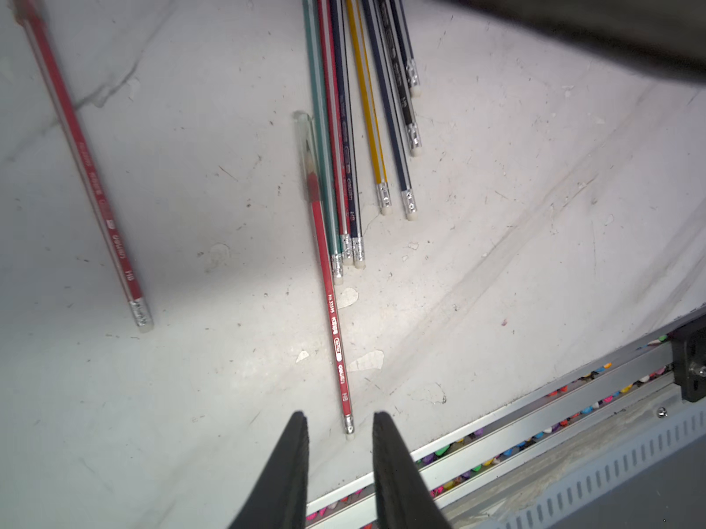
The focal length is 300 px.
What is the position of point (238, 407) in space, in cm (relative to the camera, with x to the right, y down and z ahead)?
(-7.5, 8.7, 19.3)

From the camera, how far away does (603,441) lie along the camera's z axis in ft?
0.926

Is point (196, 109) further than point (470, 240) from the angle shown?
No

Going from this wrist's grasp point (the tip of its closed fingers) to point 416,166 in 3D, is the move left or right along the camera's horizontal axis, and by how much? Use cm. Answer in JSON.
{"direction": "right", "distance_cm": 4.5}

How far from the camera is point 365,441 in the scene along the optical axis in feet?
0.721

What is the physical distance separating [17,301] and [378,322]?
0.679ft

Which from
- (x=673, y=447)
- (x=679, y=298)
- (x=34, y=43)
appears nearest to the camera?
(x=34, y=43)

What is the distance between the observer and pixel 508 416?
0.840 ft

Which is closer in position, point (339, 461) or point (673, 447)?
point (339, 461)

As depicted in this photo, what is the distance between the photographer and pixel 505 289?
0.765ft

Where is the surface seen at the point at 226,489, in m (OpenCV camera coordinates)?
(-0.085, 0.141, 0.198)

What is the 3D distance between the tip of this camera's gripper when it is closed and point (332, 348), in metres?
0.109

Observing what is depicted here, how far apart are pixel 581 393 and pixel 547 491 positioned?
0.289ft

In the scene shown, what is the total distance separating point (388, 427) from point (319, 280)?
120 mm

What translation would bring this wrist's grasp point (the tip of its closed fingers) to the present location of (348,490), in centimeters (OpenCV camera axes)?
(-0.1, 10.8, 12.8)

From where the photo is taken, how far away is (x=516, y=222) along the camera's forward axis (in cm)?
22.8

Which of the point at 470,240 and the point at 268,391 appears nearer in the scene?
the point at 268,391

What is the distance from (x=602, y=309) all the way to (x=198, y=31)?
35.3 cm

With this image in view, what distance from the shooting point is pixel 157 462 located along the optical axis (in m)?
0.185

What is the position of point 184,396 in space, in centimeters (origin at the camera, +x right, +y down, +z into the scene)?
(-10.5, 7.7, 18.4)

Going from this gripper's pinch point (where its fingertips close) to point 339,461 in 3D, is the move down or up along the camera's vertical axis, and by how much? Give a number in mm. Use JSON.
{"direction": "down", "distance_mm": 84}

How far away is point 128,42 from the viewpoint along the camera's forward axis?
152 mm

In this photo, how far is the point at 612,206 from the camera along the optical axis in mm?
249

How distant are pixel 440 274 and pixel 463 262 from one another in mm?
20

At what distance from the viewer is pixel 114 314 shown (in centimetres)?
16.8

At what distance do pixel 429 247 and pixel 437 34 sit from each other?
0.131 m

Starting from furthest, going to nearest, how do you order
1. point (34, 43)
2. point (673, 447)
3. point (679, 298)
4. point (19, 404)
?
point (673, 447) → point (679, 298) → point (19, 404) → point (34, 43)
